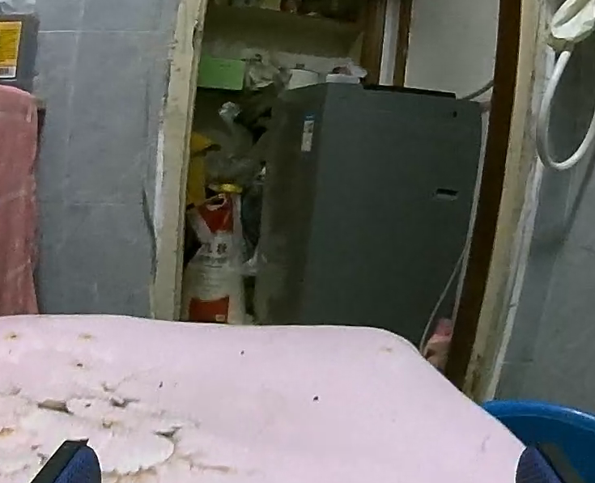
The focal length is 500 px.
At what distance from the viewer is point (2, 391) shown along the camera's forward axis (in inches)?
11.53

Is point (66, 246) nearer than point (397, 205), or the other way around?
point (66, 246)

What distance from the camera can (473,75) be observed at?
4.784 feet

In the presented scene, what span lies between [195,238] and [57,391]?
1.497 meters

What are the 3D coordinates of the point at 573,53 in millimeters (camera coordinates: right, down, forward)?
(601, -435, 924)

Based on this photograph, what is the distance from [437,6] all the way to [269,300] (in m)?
1.265

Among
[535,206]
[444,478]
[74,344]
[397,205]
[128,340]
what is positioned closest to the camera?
[444,478]

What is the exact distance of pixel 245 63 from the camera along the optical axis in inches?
76.99

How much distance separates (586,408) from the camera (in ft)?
2.877

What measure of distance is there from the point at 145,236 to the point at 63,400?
0.558 metres

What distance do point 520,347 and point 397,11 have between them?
1.568 meters

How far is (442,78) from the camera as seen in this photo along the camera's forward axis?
1.662 m

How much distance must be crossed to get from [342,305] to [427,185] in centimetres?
41.1

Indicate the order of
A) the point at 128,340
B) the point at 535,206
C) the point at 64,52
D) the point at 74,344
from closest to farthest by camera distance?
the point at 74,344
the point at 128,340
the point at 64,52
the point at 535,206

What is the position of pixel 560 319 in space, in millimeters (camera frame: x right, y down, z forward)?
(594, 163, 999)

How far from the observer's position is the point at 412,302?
55.68 inches

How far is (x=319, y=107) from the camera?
1.251m

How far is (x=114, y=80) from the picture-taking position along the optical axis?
2.526 ft

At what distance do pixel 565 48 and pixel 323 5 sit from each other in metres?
1.479

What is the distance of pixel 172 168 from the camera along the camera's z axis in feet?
2.727

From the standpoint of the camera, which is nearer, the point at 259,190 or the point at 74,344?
the point at 74,344

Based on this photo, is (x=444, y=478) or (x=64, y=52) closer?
(x=444, y=478)

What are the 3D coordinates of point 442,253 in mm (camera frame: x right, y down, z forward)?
(422, 30, 1411)
